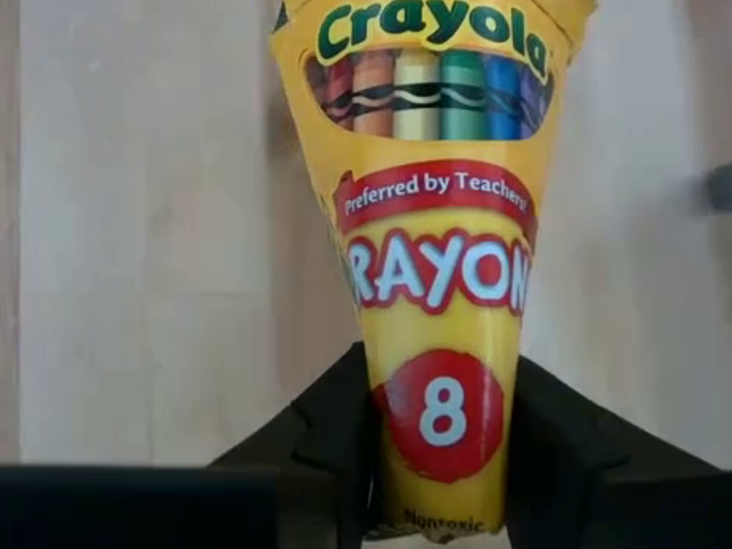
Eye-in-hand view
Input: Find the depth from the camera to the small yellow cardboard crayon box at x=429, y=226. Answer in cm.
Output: ~7.7 cm
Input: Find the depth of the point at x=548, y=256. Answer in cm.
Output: ~19.8 cm
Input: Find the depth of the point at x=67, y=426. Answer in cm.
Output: ~18.0 cm
